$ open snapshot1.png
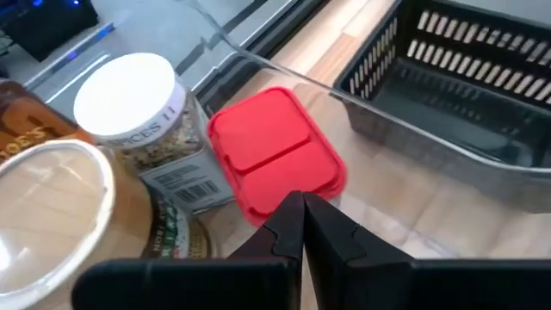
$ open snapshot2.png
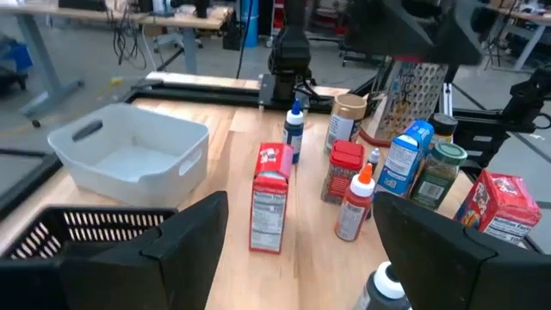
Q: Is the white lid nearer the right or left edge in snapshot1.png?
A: left
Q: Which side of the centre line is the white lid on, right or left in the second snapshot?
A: right
